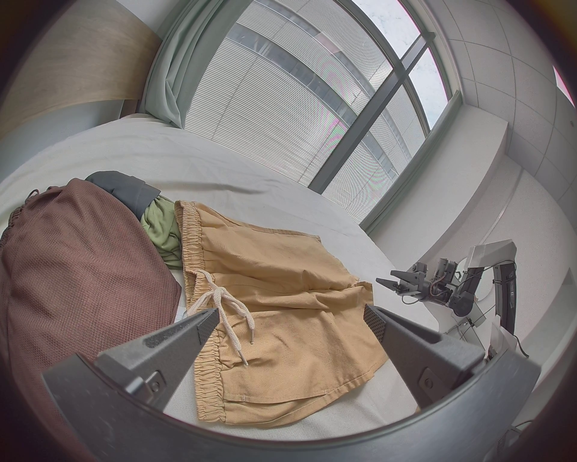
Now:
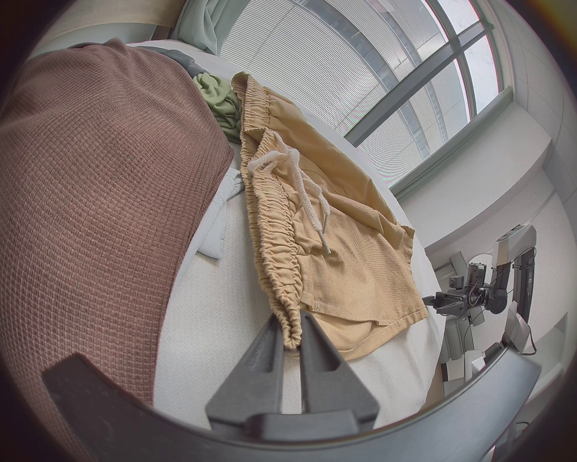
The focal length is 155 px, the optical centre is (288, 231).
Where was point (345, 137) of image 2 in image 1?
[314, 180]
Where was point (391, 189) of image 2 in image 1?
[364, 221]
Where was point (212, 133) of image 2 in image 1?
[162, 282]
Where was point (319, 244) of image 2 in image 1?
[239, 360]
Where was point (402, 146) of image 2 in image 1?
[368, 176]
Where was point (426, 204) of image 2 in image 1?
[403, 224]
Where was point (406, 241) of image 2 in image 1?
[365, 295]
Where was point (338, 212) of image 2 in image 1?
[273, 312]
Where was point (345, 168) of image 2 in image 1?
[276, 272]
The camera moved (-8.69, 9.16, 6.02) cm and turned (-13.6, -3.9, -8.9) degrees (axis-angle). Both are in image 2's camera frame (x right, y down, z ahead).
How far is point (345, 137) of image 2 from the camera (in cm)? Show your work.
Match in image 1: (314, 180)
Lens distortion: too large to triangulate
Estimated depth ≈ 127.1 cm
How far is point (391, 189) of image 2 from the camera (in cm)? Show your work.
Match in image 1: (364, 221)
Lens distortion: too large to triangulate
Estimated depth ≈ 172.1 cm
